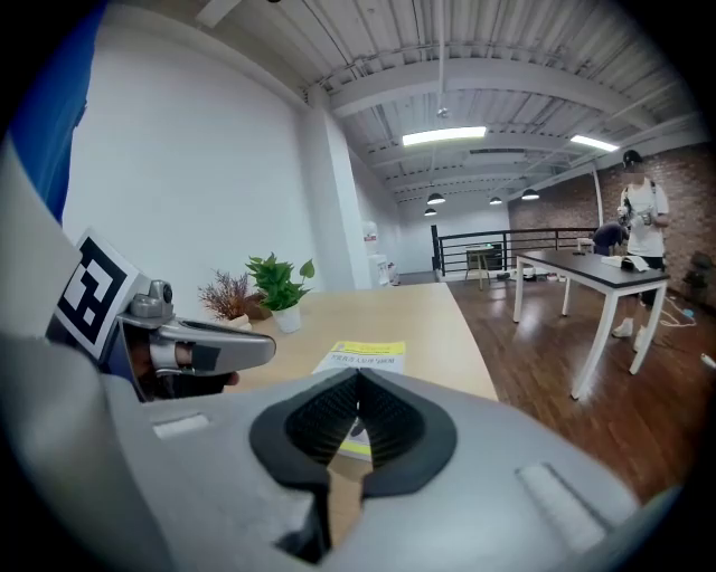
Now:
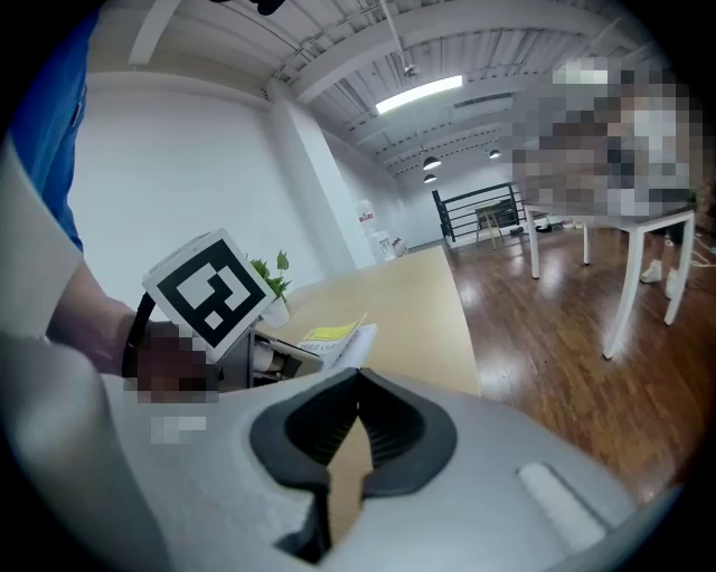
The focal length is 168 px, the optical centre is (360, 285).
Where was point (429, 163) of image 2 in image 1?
[433, 199]
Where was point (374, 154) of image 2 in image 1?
[385, 179]
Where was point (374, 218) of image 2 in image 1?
[376, 240]
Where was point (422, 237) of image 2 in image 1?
[413, 266]
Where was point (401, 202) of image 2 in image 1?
[398, 229]
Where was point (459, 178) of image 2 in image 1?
[457, 217]
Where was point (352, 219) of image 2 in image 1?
[359, 238]
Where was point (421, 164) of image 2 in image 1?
[425, 198]
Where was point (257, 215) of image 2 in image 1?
[274, 214]
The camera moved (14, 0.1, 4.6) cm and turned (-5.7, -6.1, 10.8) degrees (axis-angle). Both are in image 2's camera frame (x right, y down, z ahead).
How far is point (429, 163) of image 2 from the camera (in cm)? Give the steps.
In image 1: (433, 199)
Lens distortion: too large to triangulate
Estimated depth: about 361.0 cm
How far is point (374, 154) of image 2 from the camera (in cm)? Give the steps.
In image 1: (385, 179)
Lens distortion: too large to triangulate
Estimated depth: about 415.1 cm
